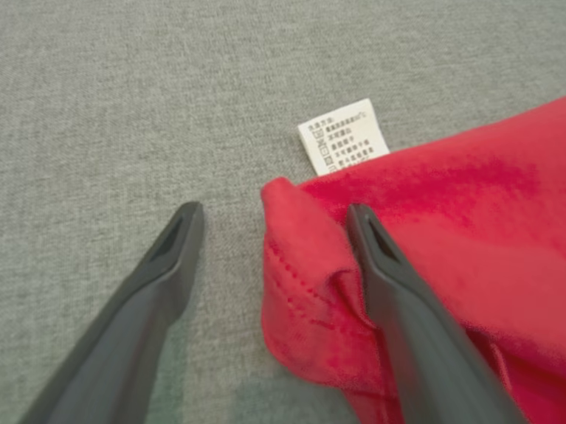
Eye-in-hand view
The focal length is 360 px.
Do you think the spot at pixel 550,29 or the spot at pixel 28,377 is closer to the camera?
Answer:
spot at pixel 28,377
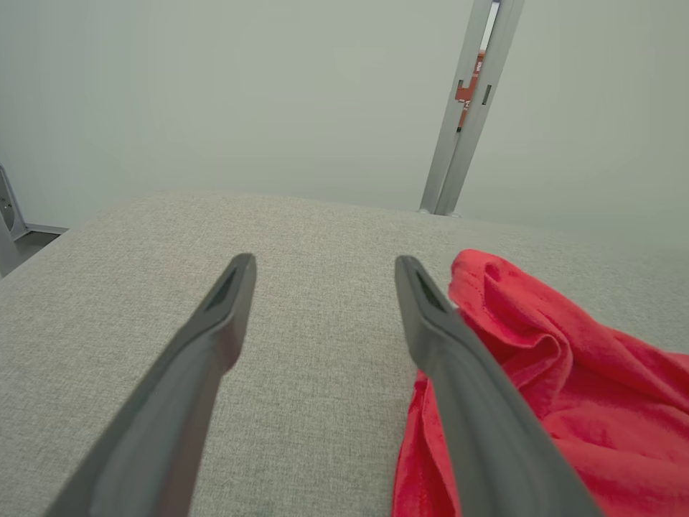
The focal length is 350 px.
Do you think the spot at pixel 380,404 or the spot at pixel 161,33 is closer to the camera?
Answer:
spot at pixel 380,404
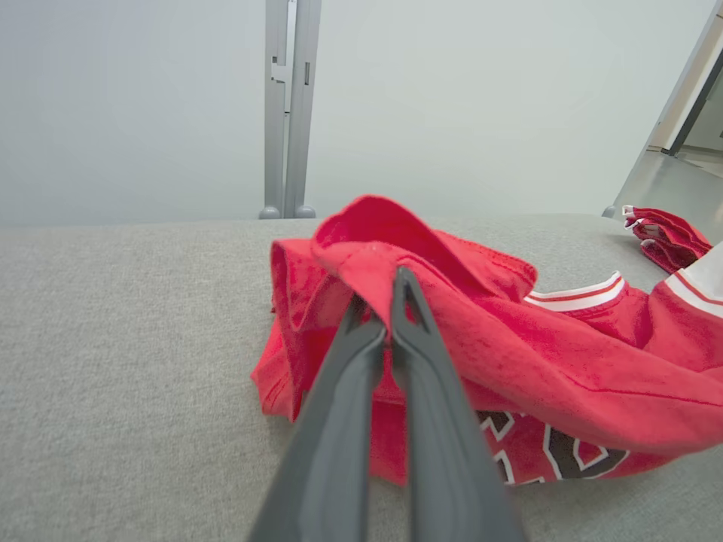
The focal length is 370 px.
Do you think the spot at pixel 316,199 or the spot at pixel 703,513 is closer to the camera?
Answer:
spot at pixel 703,513
